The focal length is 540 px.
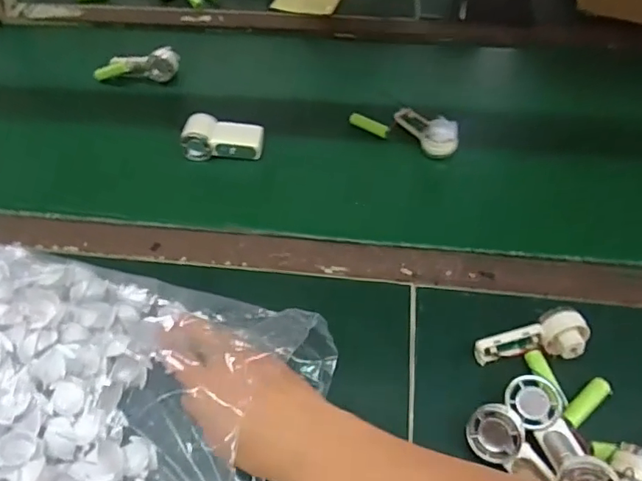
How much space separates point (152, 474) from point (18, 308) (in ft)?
0.555

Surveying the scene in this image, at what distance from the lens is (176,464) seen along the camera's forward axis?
0.422 meters

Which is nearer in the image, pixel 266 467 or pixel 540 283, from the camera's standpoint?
pixel 266 467

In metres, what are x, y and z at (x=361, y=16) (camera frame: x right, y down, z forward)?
(0.059, -0.335, 0.809)

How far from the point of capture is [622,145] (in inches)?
34.33

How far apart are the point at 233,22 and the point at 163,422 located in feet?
1.998

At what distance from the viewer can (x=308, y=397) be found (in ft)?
1.167

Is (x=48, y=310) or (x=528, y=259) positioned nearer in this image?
(x=48, y=310)

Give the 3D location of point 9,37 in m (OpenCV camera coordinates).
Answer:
(-0.503, -0.329, 0.858)

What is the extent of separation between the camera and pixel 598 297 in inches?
19.91

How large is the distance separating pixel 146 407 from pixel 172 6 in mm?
648

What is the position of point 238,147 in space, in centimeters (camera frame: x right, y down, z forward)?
(-9.6, -10.8, 62.4)

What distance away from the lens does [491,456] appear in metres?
0.405

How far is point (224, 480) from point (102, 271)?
0.209 m

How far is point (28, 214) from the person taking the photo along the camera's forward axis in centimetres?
61.1

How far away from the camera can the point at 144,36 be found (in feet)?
2.620

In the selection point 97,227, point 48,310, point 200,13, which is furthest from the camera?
point 200,13

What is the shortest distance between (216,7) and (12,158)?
0.375m

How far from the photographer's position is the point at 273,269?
54.0 cm

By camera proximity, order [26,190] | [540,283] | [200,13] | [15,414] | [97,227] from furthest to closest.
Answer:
[200,13]
[26,190]
[97,227]
[540,283]
[15,414]

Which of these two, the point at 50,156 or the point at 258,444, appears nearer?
the point at 258,444

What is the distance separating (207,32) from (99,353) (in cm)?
54.0

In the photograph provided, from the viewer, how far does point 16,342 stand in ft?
1.378
